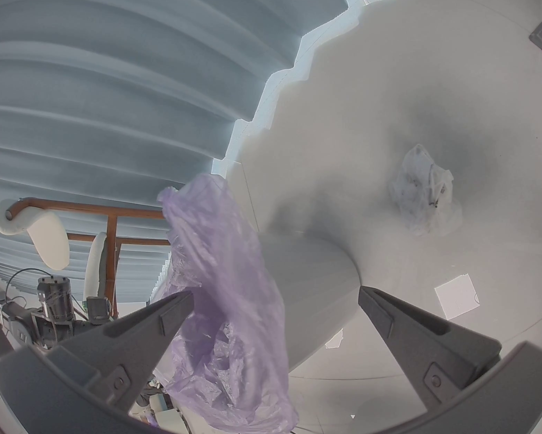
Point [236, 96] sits 474 millimeters from the camera.
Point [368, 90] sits 273 millimeters from the camera.
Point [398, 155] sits 240 millimeters from the camera.
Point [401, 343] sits 56 millimeters from the camera.
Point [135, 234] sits 881 millimeters from the camera.
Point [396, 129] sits 239 millimeters from the camera.
